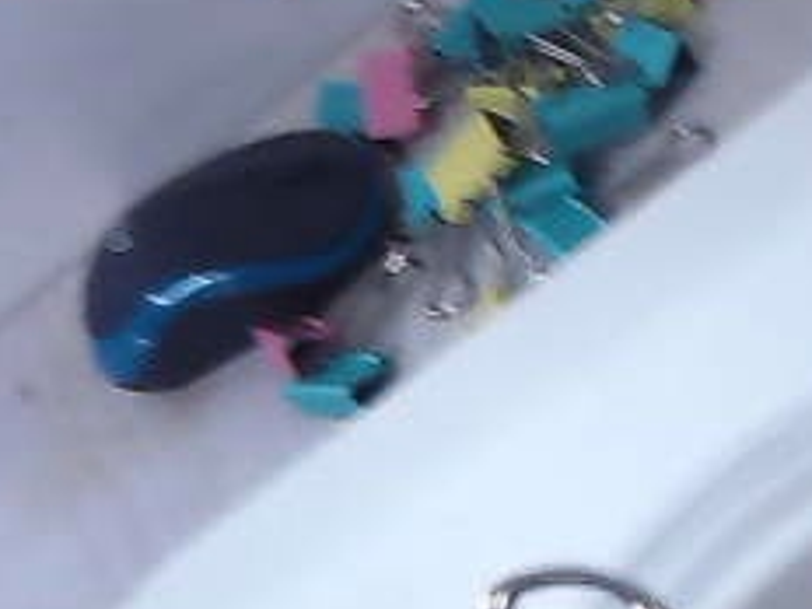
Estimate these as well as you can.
From one end to the other, the mouse @ (250, 243) is roughly 9.4 centimeters.
The z-distance from the camera to the mouse @ (250, 243) is 42.1 centimeters.
The distance from the mouse @ (250, 243) to the teal clip @ (327, 386) is 4.9 centimeters.
